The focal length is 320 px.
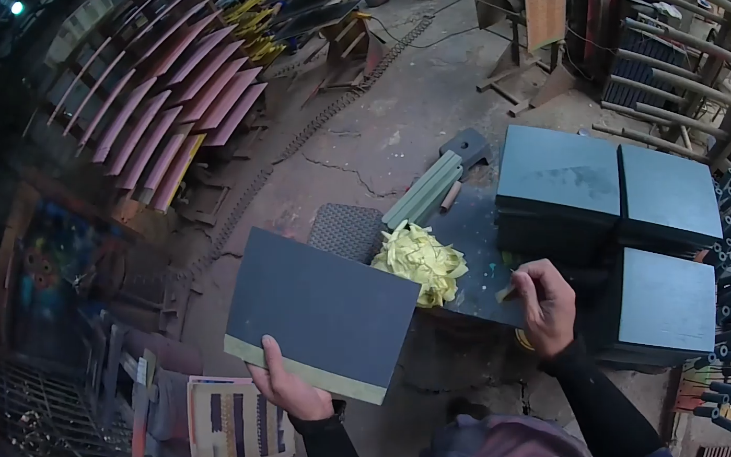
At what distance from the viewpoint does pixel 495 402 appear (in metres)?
1.174

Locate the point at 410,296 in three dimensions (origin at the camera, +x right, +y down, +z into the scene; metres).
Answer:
(0.049, 0.075, 0.347)

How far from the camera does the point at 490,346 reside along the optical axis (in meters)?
1.253

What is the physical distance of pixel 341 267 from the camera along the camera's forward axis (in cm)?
35.1

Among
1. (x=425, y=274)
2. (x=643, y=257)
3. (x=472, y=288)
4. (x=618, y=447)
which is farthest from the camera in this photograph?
(x=472, y=288)

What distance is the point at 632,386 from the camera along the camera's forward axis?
95.2 cm

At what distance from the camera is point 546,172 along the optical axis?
455 millimetres

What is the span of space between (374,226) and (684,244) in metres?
1.019

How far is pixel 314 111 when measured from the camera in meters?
2.616

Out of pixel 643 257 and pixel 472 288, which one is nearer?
pixel 643 257

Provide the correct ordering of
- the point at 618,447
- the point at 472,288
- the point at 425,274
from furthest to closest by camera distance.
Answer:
1. the point at 472,288
2. the point at 425,274
3. the point at 618,447

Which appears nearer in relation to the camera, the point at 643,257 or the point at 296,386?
the point at 296,386

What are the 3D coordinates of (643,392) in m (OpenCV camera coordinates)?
(1.236, 0.733, 0.893)

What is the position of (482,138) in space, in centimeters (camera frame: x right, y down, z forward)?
(67.5, -54.8, 177.4)

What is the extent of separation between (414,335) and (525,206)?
3.289ft

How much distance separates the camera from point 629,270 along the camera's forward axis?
0.372 m

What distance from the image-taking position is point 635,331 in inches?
12.95

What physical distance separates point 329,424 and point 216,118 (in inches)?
95.69

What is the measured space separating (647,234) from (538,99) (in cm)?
180.6

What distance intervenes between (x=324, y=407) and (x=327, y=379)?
0.113 ft

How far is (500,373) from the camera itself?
124.2 centimetres

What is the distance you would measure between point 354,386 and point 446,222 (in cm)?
50.3
